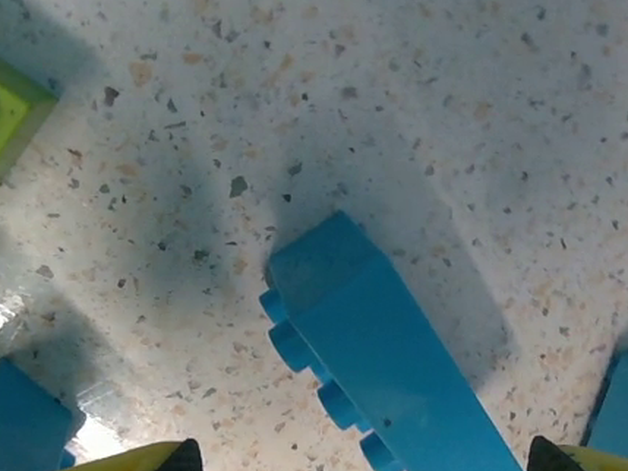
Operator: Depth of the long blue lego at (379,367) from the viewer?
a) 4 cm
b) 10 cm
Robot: b)
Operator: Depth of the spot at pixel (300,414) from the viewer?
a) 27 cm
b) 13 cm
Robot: b)
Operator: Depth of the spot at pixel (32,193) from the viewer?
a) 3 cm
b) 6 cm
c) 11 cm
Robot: c)
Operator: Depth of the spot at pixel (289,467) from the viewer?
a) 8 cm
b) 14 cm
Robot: b)
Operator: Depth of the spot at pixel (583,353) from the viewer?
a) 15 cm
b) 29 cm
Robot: a)
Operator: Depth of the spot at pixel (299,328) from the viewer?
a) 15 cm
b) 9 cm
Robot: b)
